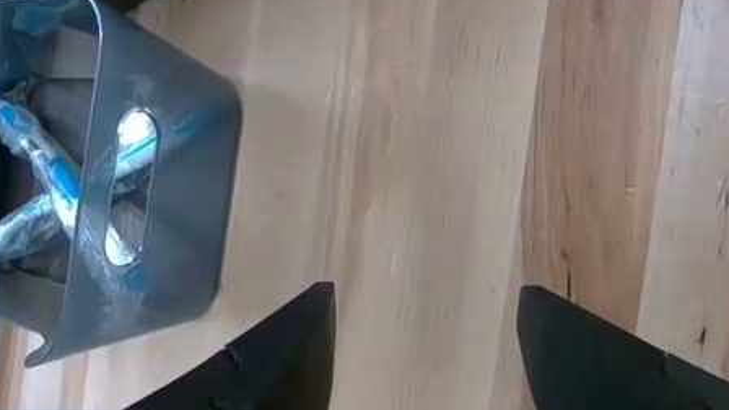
The camera sees the spot at column 482, row 181 at a depth of 200 mm.
For the spot at column 285, row 80 versus the spot at column 459, row 383, the deeper object is the spot at column 285, row 80.
Measured from the camera, the spot at column 462, row 365 is 196 mm away.
The vector from the spot at column 396, row 5 to the spot at column 462, row 365 has a length of 150 mm.
